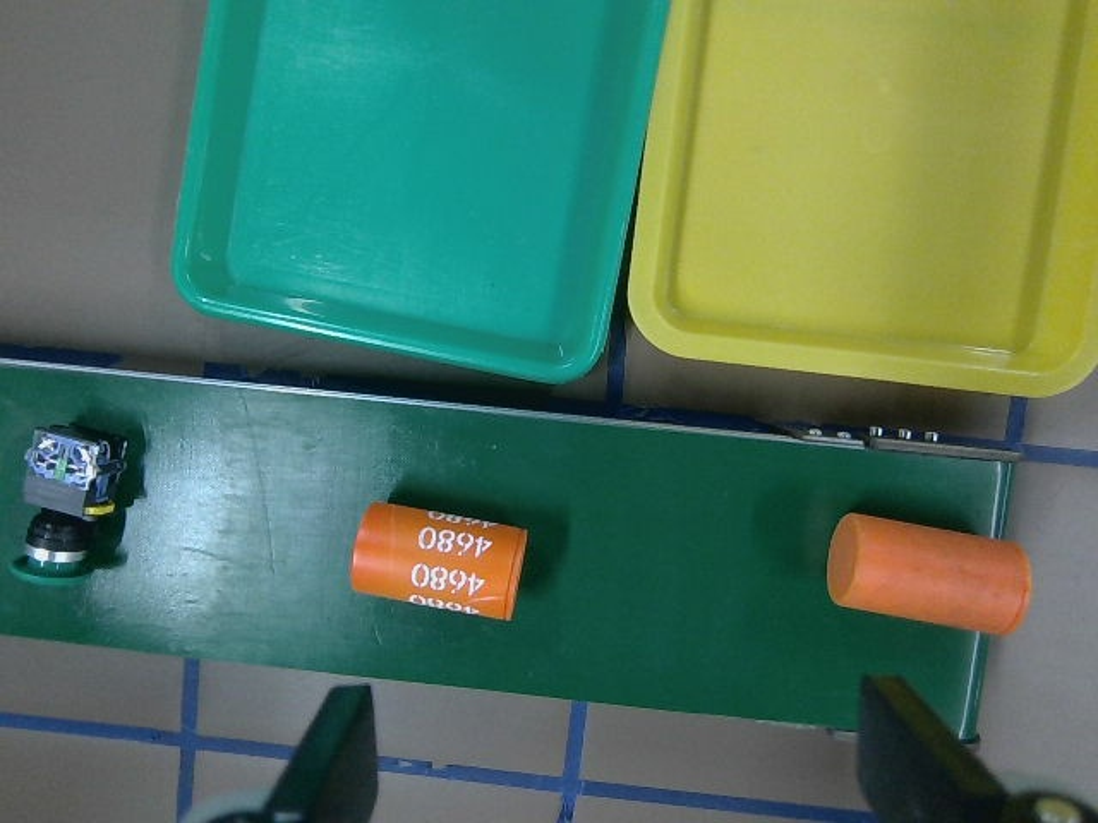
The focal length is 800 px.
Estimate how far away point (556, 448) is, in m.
0.413
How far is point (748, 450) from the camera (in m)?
0.407
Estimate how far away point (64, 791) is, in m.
0.517
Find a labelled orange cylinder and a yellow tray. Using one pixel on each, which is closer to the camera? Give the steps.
Labelled orange cylinder: pixel (889, 566), depth ≈ 38.8 cm
Yellow tray: pixel (870, 175), depth ≈ 45.4 cm
Depths: 38.8 < 45.4
Closer: labelled orange cylinder
